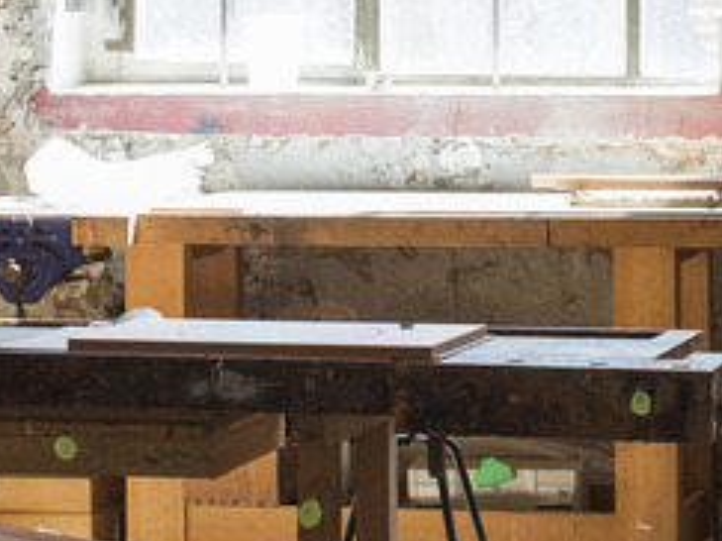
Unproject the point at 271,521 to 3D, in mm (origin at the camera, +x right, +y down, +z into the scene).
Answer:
(-211, 595, 6354)

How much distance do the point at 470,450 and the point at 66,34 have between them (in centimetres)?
165

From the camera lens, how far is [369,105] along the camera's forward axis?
6.92m

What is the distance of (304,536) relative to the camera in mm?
4411

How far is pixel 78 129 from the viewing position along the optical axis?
701cm

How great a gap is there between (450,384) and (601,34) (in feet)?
9.54

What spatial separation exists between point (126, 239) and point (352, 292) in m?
0.94

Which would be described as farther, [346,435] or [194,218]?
[194,218]

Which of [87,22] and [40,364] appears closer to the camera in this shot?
[40,364]

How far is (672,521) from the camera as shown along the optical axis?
6119mm

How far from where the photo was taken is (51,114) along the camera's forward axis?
23.0ft

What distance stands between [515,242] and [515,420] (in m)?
1.81

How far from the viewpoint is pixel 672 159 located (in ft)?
22.4

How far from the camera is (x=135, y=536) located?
20.7 feet

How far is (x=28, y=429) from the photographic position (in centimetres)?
439

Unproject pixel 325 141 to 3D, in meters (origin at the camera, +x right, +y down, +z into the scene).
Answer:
(-0.09, -0.33, 6.93)

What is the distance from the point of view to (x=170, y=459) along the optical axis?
4.32m

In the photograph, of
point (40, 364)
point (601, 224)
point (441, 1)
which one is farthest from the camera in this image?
point (441, 1)

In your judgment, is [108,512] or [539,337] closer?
[539,337]

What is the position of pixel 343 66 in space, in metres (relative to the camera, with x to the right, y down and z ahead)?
(-0.05, -0.54, 7.14)

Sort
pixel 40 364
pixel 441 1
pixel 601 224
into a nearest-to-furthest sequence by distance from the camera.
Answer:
pixel 40 364 < pixel 601 224 < pixel 441 1

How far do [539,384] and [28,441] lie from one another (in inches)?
33.4

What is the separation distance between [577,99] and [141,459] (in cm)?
278
